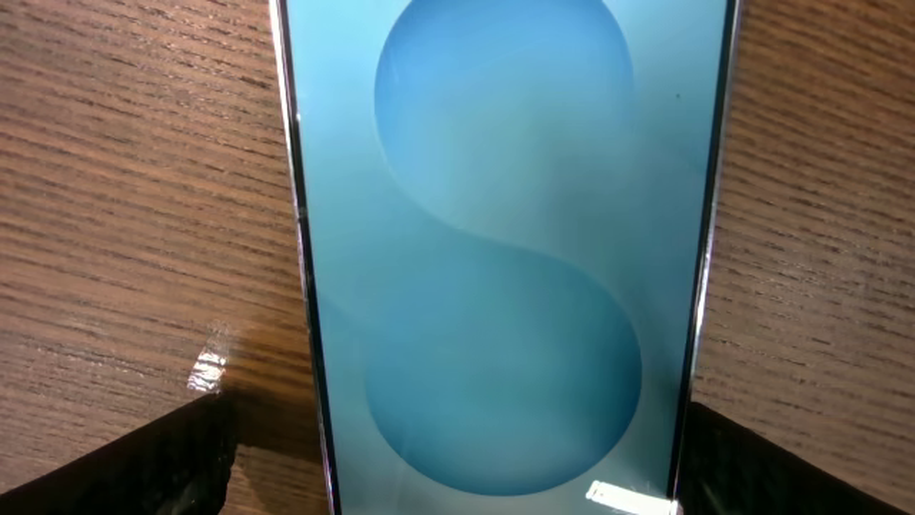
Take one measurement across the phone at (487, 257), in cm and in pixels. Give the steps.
Real size ≈ 7.5 cm
Endpoints: (302, 257), (708, 257)
Size in pixels = 708 - 302 = 406 px
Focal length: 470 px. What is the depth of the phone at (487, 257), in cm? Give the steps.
Distance = focal length × real size / size in pixels = 470 × 7.5 / 406 = 8.7 cm
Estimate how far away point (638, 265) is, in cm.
8.4
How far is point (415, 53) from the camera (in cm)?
7.4
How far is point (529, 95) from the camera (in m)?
0.076
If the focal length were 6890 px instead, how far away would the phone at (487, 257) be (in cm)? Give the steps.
Distance = focal length × real size / size in pixels = 6890 × 7.5 / 406 = 127.3 cm
